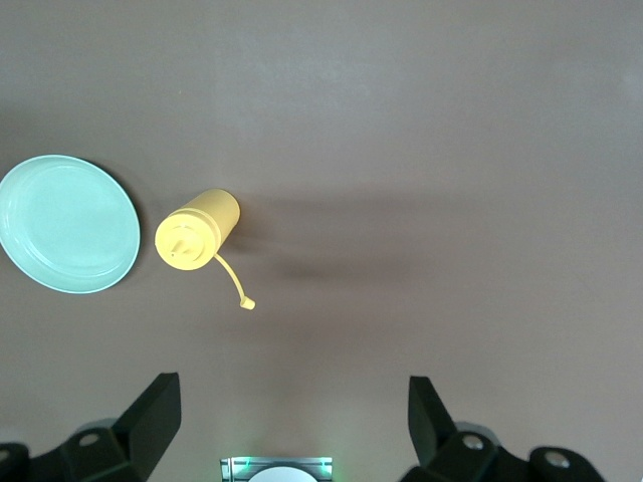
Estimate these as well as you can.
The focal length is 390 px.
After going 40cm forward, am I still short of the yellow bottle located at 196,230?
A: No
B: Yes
A
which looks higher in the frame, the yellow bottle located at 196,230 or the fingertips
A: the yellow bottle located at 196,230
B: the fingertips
A
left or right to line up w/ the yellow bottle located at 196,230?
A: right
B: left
B
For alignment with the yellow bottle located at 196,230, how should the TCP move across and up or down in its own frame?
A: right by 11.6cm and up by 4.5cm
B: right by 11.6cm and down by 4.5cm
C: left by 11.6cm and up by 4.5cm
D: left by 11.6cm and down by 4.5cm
C
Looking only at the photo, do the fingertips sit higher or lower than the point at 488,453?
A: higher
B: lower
A
